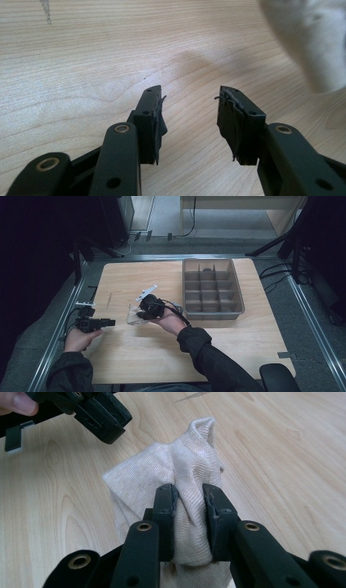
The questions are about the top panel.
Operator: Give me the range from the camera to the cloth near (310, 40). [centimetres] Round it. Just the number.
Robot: 10
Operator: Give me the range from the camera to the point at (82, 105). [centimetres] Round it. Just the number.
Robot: 12
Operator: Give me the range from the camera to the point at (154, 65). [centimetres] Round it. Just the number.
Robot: 15
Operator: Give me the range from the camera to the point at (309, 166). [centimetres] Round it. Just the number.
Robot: 5
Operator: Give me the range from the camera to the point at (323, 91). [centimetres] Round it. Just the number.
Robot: 11
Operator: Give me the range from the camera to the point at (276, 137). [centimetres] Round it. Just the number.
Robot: 6
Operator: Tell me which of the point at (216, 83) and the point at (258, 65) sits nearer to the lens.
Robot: point at (216, 83)
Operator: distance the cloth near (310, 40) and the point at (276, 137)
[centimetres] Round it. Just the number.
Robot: 8
